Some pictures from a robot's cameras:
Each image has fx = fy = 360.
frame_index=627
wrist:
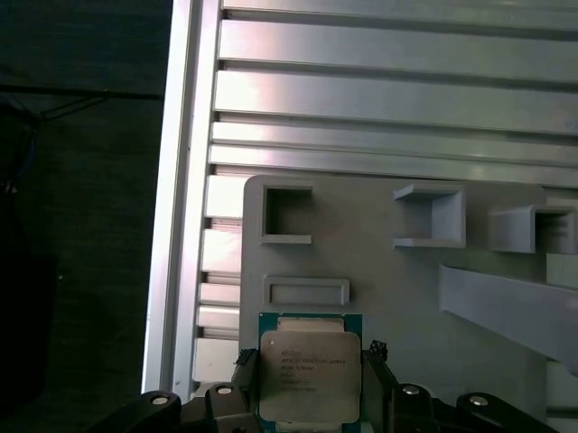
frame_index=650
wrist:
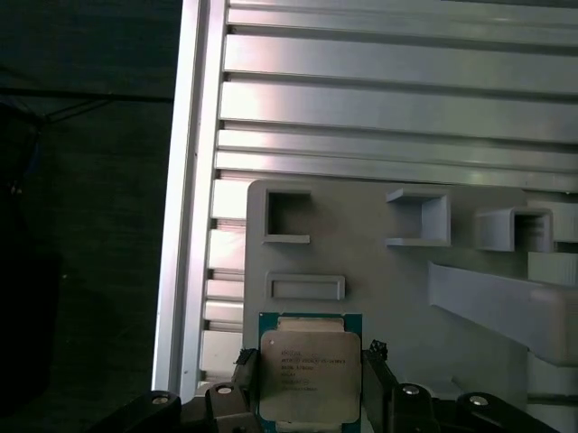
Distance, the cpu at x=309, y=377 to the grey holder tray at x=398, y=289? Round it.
14 cm.
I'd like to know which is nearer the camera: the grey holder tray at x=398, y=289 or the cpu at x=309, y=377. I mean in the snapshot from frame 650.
The cpu.
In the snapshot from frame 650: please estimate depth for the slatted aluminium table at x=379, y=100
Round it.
29 cm.
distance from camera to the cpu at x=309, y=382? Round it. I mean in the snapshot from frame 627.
15 cm.
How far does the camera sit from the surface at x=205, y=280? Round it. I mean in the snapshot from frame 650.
28 cm.
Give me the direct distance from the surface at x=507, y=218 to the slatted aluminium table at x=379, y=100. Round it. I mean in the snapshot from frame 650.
13 cm.
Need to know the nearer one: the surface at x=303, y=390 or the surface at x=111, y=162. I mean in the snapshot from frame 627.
The surface at x=303, y=390.
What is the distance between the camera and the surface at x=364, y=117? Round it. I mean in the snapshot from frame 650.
29 cm.
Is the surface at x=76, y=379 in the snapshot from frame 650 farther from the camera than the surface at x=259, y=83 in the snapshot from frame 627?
Yes.
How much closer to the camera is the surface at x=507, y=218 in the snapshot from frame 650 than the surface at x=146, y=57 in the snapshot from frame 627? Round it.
89 cm.
